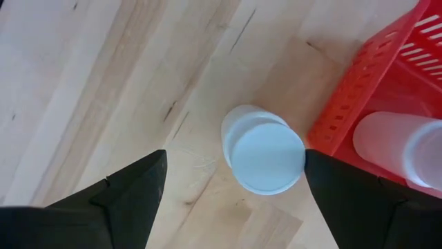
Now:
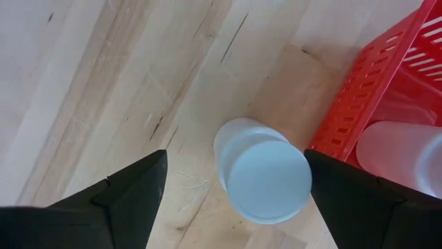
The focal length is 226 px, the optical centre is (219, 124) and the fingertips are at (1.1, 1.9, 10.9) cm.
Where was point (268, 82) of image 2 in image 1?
[274, 72]
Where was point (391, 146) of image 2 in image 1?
[385, 133]
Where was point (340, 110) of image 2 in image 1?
[339, 99]
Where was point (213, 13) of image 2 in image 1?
[224, 5]
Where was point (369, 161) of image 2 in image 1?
[364, 147]
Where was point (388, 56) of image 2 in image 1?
[385, 51]
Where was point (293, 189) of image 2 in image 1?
[287, 166]
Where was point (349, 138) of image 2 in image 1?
[344, 125]
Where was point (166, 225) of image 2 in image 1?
[175, 201]
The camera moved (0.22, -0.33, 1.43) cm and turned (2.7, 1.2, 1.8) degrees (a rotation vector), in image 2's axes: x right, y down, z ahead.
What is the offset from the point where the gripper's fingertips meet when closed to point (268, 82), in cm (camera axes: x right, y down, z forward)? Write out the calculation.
Same point in image 1: (274, 72)
Lens distortion: small
Without the rotation = (274, 72) rotated by (-2.7, -1.2, -1.8) degrees = (267, 82)
Shift in x = 267 - 268 = -1 px, too small to triangulate
Depth by eye ≈ 15.7 cm
Right of the camera = (x - centre x) × depth / focal length = (268 - 219) × 15.7 / 226 = 3.4 cm
Down from the camera = (y - centre y) × depth / focal length = (82 - 124) × 15.7 / 226 = -2.9 cm
From the fingertips = (right, down, depth) - fingertips = (3.4, -2.9, 15.7) - (1.1, 1.9, 10.9) = (2.3, -4.8, 4.8) cm
Is that point where the fingertips would close? no
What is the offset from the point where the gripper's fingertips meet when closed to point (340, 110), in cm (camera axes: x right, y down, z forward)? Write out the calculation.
Same point in image 1: (339, 99)
Lens distortion: small
Without the rotation = (339, 99) rotated by (-2.7, -1.2, -1.8) degrees = (332, 106)
Shift in x = 332 - 340 = -8 px, too small to triangulate
Depth by eye ≈ 14.0 cm
Right of the camera = (x - centre x) × depth / focal length = (340 - 219) × 14.0 / 226 = 7.5 cm
Down from the camera = (y - centre y) × depth / focal length = (110 - 124) × 14.0 / 226 = -0.9 cm
From the fingertips = (right, down, depth) - fingertips = (7.5, -0.9, 14.0) - (1.1, 1.9, 10.9) = (6.4, -2.8, 3.1) cm
Is that point where the fingertips would close? no
